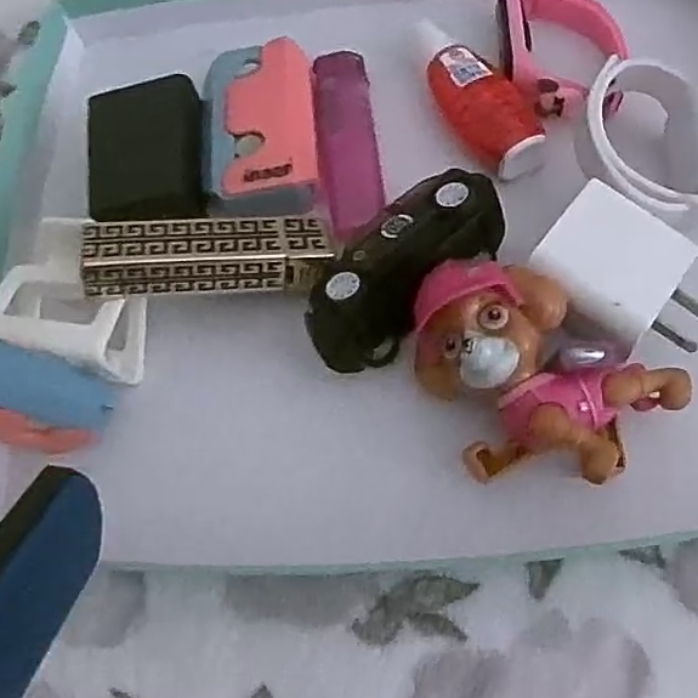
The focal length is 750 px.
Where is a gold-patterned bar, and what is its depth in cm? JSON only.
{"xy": [217, 250], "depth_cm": 22.3}
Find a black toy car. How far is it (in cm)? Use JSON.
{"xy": [447, 217], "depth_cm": 22.1}
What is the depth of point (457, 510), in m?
0.210
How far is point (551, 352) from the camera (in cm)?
20.8
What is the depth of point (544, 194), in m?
0.257
